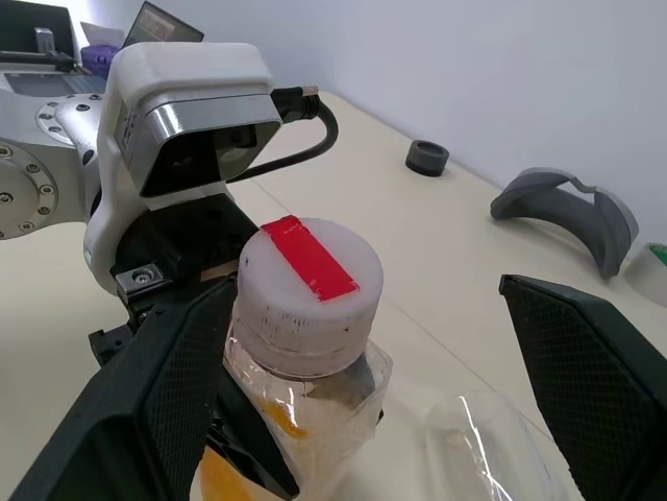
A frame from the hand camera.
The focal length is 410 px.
Input: 20 cm — is the white cap located at [311, 291] closer than that to the camera?
1: Yes
2: No
Output: 1
Input: 7 cm — is pixel [205, 74] closer than that to the camera?
1: No
2: Yes
Output: 1
Input: 21 cm — is pixel [17, 143] closer than that to the camera?
1: Yes
2: No
Output: 1
Input: 60 cm — is pixel [398, 445] closer than that to the camera?
1: No
2: Yes
Output: 2
Input: 4 cm — is pixel [635, 377] closer than that to the camera?
1: Yes
2: No
Output: 2
